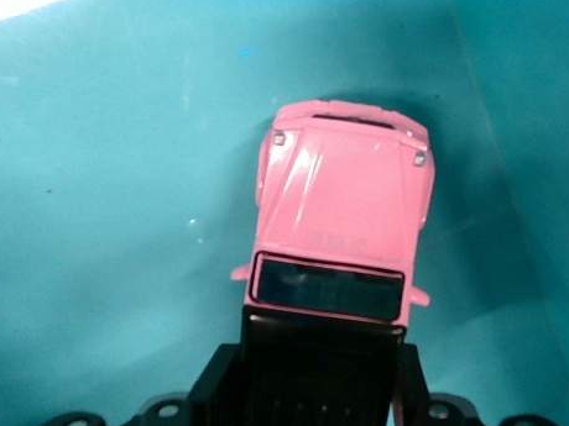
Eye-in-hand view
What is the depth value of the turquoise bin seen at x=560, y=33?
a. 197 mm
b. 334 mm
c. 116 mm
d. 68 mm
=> c
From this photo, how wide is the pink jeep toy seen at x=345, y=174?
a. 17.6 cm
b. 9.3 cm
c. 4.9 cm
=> c
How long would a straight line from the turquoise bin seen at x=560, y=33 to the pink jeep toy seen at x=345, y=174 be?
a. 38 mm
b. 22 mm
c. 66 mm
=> c
